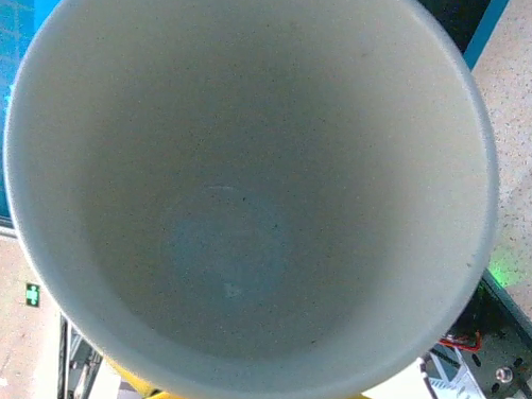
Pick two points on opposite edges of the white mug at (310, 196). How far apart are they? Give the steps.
Physical size ~ 7.4 cm
Endpoints: (9, 196), (496, 196)
Size in pixels = 496 - 9 = 487 px
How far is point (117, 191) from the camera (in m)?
0.096
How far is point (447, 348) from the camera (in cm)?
48.3
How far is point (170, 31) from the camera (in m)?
0.080
